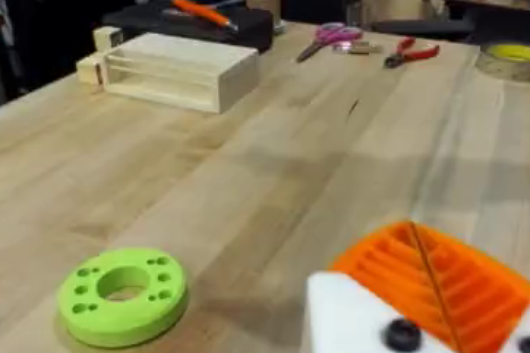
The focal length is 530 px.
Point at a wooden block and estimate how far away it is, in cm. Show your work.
Location: (167, 69)
Edges: (104, 60), (256, 84)
Apparent span = sqrt((256 - 104)^2 + (84 - 60)^2) = 154 px
True span ≈ 21.1 cm
Distance = focal length * true span / apparent span = 530 * 21.1 / 154 = 72.6 cm
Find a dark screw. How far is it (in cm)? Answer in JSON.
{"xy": [401, 331], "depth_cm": 11.4}
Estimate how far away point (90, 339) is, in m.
0.355
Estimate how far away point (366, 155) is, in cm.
58.9
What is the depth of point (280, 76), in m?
0.790
